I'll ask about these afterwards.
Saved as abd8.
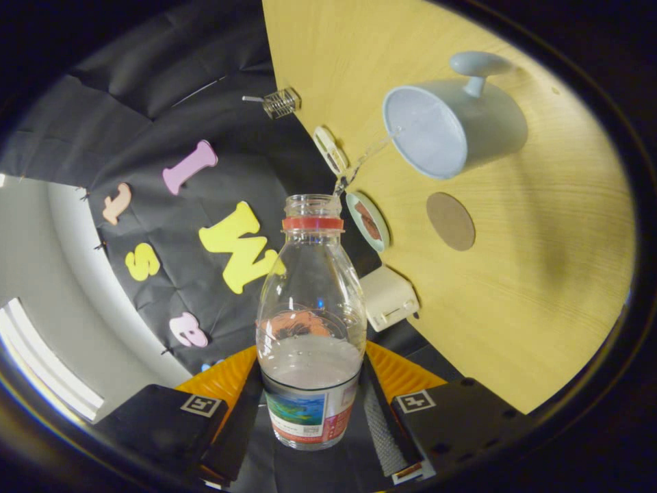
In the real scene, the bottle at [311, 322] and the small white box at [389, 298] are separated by 52 centimetres, point to point.
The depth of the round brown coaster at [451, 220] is 31 centimetres.
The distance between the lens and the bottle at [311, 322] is 9 centimetres.
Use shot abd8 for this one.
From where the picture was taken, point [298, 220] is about 10 centimetres away.
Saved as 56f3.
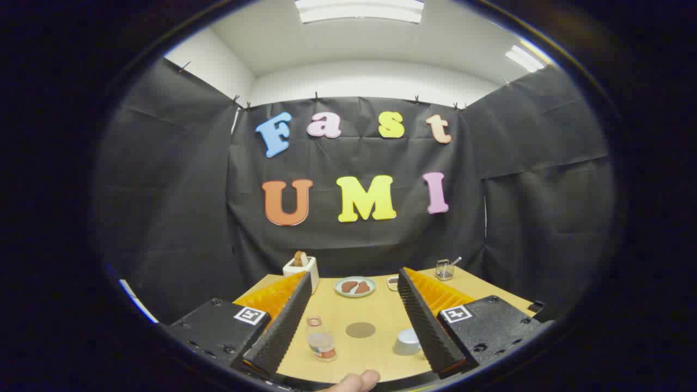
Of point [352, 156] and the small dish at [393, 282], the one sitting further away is point [352, 156].
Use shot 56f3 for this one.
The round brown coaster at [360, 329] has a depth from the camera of 44 centimetres.
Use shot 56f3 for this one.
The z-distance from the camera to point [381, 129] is 112 centimetres.
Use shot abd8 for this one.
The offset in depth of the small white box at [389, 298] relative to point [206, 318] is -37 centimetres.
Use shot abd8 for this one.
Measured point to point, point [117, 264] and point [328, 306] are 148 centimetres apart.
